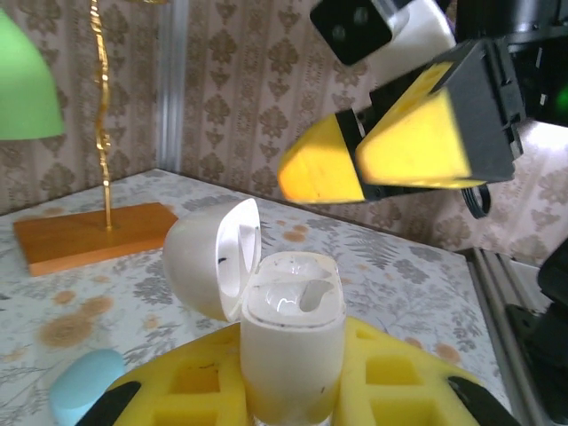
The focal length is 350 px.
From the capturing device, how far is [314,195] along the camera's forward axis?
0.641 ft

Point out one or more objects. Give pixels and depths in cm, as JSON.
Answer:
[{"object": "white charging case", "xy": [292, 351], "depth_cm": 5.8}, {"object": "glossy white earbud", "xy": [282, 301], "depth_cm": 6.8}]

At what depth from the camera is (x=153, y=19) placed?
716 millimetres

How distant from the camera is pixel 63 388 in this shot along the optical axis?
10.13 inches

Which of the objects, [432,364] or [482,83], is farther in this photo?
[482,83]

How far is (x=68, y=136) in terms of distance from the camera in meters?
0.607

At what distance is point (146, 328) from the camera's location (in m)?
0.358

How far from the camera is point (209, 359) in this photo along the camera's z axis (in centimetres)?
7.0

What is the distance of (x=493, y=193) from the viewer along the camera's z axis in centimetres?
65.7

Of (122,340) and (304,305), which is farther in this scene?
(122,340)

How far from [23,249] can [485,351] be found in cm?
57.6

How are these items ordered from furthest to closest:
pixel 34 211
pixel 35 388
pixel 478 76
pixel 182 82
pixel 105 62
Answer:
1. pixel 182 82
2. pixel 34 211
3. pixel 105 62
4. pixel 35 388
5. pixel 478 76

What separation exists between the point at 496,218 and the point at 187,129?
705mm

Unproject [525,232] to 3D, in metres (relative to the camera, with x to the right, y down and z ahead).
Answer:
(0.461, 0.037, 0.660)

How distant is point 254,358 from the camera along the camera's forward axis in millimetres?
61

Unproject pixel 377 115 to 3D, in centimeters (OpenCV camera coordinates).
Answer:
(5.5, -5.9, 20.8)

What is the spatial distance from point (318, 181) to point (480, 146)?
0.282 feet

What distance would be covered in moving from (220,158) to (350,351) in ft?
2.617
